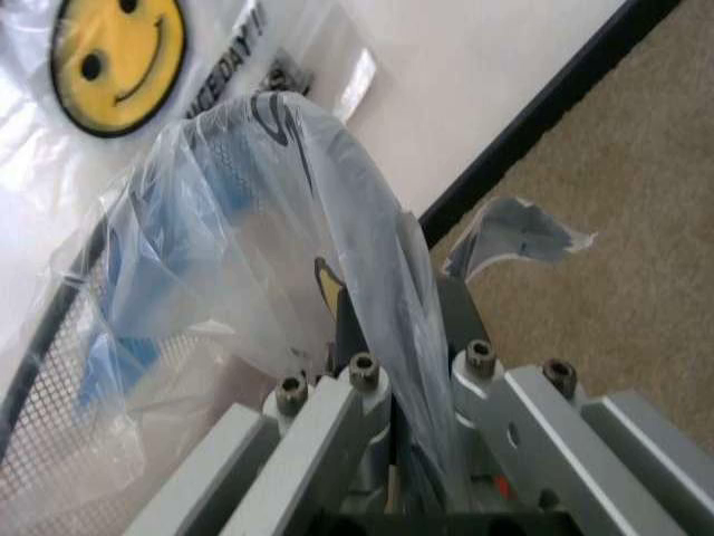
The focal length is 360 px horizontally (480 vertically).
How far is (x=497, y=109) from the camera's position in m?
0.452

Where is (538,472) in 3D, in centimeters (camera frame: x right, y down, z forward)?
(3.5, 2.9, 6.8)

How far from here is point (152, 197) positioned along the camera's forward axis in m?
0.175

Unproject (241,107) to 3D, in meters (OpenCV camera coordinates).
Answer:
(-0.046, -0.050, 0.149)

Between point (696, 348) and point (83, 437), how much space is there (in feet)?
1.530

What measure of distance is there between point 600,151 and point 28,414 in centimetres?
55.2

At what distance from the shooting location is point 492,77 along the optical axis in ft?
1.399

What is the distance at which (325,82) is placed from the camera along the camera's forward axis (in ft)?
1.191

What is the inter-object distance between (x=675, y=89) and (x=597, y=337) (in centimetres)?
23.2

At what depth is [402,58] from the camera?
0.387m

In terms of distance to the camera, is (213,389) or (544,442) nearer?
(544,442)

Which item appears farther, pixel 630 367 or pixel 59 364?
pixel 630 367

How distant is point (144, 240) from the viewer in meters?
0.181

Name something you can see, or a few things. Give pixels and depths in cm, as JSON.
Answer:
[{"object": "bag", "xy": [279, 223], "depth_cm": 17.1}]

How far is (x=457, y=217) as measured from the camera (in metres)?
0.518

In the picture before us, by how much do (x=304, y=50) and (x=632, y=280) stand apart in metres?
0.373

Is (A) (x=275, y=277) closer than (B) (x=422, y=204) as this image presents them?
Yes

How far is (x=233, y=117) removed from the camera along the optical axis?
6.04 inches
